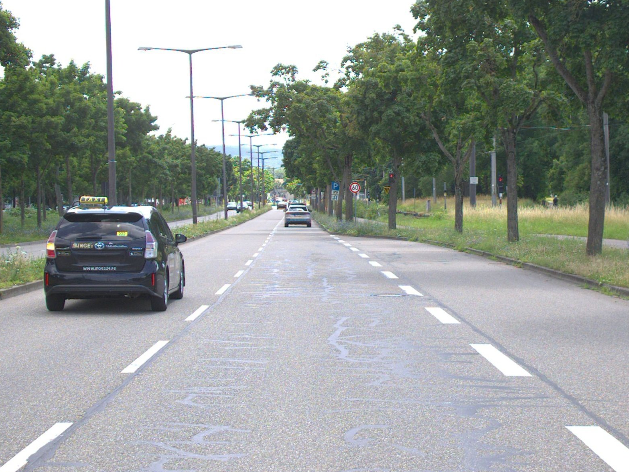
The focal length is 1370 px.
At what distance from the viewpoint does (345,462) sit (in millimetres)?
8354

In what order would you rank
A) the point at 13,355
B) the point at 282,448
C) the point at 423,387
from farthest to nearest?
the point at 13,355, the point at 423,387, the point at 282,448

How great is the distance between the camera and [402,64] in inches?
2601

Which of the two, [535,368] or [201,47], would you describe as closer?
[535,368]

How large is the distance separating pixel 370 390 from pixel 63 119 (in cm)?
5816

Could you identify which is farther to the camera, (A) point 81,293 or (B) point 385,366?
(A) point 81,293

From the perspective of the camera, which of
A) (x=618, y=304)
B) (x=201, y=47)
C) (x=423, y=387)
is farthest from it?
(x=201, y=47)

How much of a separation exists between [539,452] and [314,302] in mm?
13743

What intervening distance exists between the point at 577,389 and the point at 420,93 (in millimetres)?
46559

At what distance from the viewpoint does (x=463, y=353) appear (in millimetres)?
14723

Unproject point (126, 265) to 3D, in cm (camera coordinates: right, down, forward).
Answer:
(-254, 40, 1871)

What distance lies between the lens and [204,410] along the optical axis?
414 inches

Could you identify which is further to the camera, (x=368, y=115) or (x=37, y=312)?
(x=368, y=115)

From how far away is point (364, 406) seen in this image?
427 inches

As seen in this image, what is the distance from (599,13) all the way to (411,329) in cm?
1571

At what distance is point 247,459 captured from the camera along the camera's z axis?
334 inches

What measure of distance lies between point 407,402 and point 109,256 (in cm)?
869

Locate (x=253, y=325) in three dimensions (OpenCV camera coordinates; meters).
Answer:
(-0.80, 1.17, 18.07)

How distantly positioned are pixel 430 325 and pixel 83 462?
10353 mm

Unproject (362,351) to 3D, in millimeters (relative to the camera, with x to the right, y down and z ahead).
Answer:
(511, 1234, 14830)

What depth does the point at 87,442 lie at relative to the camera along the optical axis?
9.06m

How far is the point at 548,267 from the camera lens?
3354 cm

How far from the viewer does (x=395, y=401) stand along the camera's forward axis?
11.1 meters
